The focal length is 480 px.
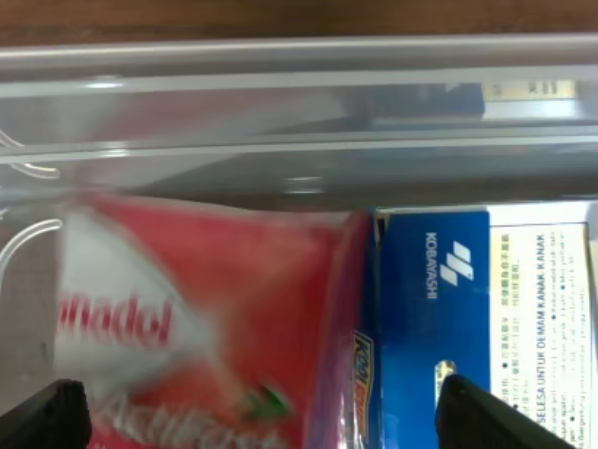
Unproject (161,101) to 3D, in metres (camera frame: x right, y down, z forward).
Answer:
(-0.043, -0.039, 0.146)

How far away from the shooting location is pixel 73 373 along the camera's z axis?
104mm

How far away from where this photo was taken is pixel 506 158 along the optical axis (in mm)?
162

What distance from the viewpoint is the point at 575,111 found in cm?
16.5

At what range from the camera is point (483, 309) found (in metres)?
0.129

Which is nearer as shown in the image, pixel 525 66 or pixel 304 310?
pixel 304 310

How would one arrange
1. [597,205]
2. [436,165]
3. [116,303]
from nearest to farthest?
[116,303] < [597,205] < [436,165]

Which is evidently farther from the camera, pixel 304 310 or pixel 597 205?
pixel 597 205

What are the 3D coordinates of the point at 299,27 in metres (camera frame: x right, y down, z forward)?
(0.000, -0.063, 0.153)

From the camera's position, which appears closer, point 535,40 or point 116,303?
point 116,303

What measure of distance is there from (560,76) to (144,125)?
5.36 inches

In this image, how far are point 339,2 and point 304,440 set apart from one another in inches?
5.10

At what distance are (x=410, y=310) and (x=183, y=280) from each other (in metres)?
0.060

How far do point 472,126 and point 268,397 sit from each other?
10.9 centimetres

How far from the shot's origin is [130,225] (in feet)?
0.356

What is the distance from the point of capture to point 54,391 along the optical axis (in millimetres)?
81

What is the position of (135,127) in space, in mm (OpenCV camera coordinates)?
(-52, -30, 145)

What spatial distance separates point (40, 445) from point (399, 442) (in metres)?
0.089

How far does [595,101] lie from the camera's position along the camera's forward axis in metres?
0.166

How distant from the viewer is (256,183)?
150 mm

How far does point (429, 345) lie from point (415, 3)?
107mm

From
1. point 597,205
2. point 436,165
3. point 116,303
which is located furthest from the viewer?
point 436,165

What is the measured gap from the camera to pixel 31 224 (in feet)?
0.460
